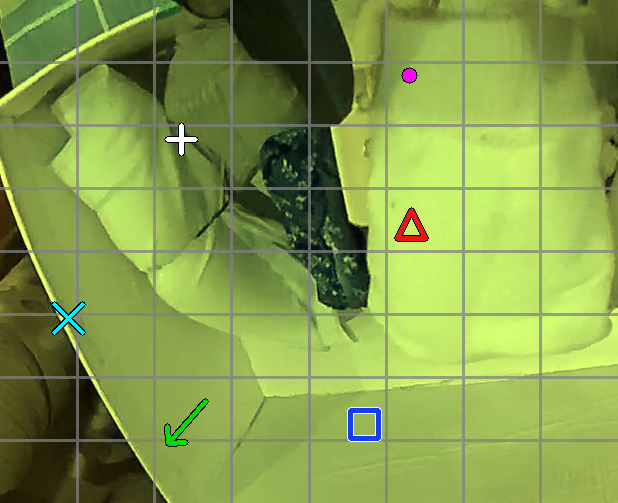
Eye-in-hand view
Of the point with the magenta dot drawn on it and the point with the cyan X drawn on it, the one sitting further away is the point with the cyan X drawn on it.
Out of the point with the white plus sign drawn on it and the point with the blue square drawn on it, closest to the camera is the point with the white plus sign drawn on it.
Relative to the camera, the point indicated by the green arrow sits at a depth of 27.2 cm.
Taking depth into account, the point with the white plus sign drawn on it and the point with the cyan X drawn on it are 8.6 cm apart.
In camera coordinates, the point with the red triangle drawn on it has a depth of 13.5 cm.
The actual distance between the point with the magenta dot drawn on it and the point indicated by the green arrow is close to 21.9 cm.
